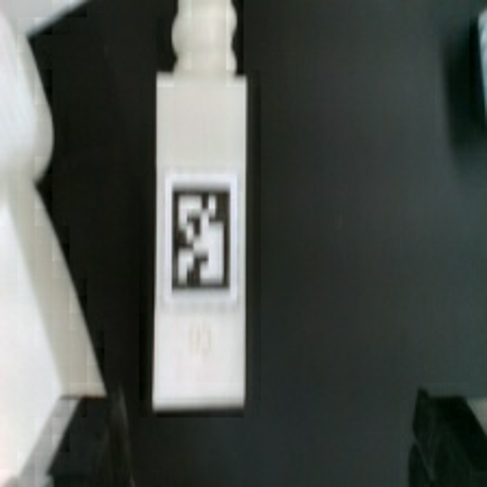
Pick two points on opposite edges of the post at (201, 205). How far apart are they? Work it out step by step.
True size ≈ 2.9 cm
Endpoints: (156, 205), (243, 205)
Size in pixels = 243 − 156 = 87 px
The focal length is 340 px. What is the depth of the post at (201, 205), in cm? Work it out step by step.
Distance from the camera = focal length × true size ÷ size in pixels = 340 × 2.9 ÷ 87 = 11.3 cm
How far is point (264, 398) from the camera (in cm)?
14.7
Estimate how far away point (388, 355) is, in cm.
15.0
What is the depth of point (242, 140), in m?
0.118
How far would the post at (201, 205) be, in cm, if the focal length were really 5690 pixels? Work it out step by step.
Distance from the camera = focal length × true size ÷ size in pixels = 5690 × 2.9 ÷ 87 = 189.7 cm
